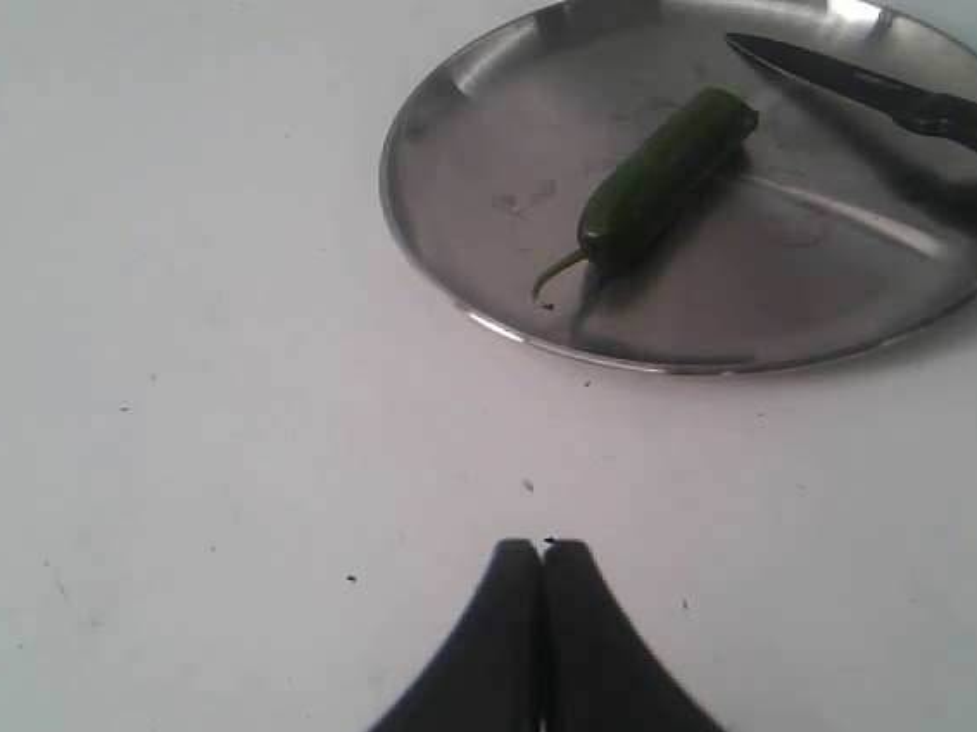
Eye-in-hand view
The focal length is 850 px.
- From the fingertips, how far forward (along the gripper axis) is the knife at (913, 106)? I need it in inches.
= 10.3
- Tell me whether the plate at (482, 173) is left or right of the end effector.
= left
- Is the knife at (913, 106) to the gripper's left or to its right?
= right
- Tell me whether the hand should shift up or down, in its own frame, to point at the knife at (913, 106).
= up
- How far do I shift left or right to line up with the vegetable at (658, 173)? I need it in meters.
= right by 0.047
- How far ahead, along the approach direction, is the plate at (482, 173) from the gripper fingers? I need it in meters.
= 0.282
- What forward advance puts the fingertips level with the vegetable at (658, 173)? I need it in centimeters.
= 23.3
